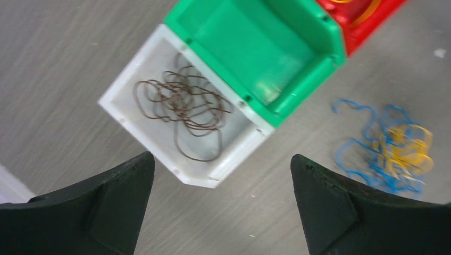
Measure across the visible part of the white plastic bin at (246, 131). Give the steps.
Physical size: about 18.3 cm
Edge pixels: (130, 62), (237, 165)
Apparent size = sqrt((237 - 130)^2 + (165 - 62)^2) = 149 px
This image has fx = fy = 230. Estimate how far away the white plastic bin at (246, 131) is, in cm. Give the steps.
Distance = focal length * physical size / apparent size = 230 * 18.3 / 149 = 28.2 cm
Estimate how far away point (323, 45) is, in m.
0.268
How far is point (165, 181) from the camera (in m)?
0.365
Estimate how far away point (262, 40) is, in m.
0.311
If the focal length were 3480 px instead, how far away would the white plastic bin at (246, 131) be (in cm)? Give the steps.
Distance = focal length * physical size / apparent size = 3480 * 18.3 / 149 = 427.4 cm
